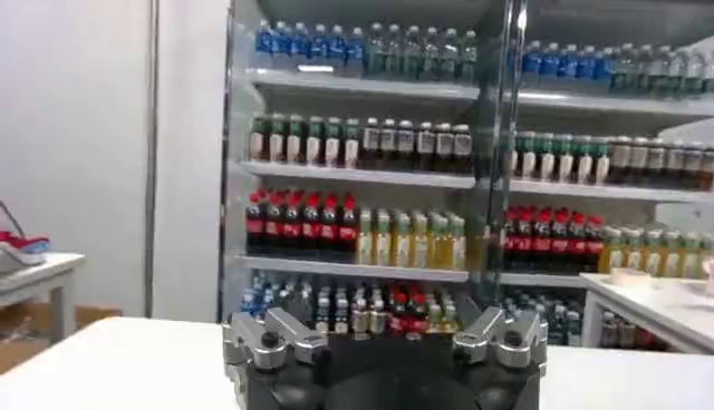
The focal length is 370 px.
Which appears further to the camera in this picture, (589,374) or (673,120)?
(673,120)

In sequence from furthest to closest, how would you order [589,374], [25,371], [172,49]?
1. [172,49]
2. [589,374]
3. [25,371]

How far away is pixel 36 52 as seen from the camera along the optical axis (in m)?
1.872

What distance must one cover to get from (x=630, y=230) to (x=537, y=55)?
0.791 metres

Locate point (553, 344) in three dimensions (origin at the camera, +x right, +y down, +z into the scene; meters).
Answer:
(0.757, 0.522, 1.414)

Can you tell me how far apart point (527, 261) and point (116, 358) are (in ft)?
4.463

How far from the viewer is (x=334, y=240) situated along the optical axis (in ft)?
4.603

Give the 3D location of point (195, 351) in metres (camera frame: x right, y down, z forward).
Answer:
(-0.242, 0.211, 0.546)

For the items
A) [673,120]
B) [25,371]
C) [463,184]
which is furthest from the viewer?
[673,120]

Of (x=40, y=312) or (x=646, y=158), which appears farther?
(x=40, y=312)

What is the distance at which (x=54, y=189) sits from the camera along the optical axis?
6.292ft

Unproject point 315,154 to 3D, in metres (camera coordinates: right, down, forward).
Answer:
(-0.163, -0.211, 1.398)

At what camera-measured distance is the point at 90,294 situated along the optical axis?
1956mm

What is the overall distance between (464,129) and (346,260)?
68.0 centimetres

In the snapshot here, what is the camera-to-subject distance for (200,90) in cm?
190.2

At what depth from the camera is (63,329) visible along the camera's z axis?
3.269 feet

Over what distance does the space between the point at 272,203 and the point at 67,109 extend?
1.370 metres

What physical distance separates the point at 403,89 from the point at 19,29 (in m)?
1.992

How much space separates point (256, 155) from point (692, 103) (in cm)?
179.2

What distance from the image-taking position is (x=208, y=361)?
52.5 centimetres

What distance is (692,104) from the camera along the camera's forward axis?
1.519 meters

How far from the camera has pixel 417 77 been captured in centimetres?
145.6
